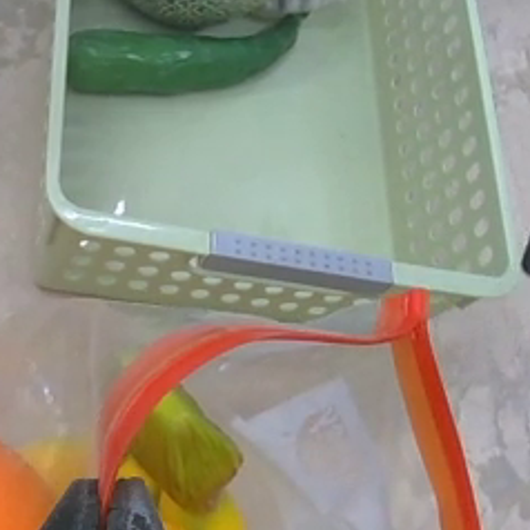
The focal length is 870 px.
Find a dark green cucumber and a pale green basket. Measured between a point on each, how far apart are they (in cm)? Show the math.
Dark green cucumber: at (112, 63), depth ≈ 42.9 cm
Pale green basket: at (335, 181), depth ≈ 46.9 cm
Difference in the image plane ≈ 12.9 cm
Depth difference = 46.9 − 42.9 = 4.0 cm
Total distance = √(difference in the image plane² + depth difference²) = √(12.9² + 4.0²) = 13.5 cm
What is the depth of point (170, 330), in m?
0.409
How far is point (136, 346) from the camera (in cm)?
40.2
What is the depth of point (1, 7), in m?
0.447
